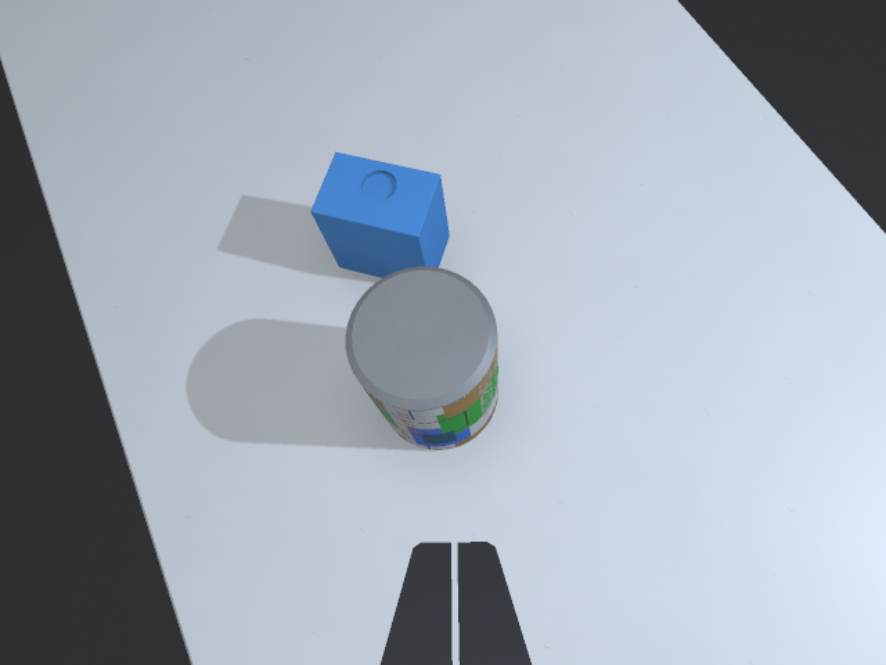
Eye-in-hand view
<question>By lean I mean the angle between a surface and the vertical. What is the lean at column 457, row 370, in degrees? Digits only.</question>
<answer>90</answer>
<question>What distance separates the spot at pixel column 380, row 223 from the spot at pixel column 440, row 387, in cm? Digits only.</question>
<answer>12.1</answer>
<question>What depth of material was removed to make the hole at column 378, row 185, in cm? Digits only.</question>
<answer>0.3</answer>
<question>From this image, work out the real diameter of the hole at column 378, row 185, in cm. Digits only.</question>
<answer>2.2</answer>
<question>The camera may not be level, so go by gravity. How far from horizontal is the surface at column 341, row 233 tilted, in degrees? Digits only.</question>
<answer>90</answer>
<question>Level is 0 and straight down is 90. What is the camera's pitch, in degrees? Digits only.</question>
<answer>69</answer>
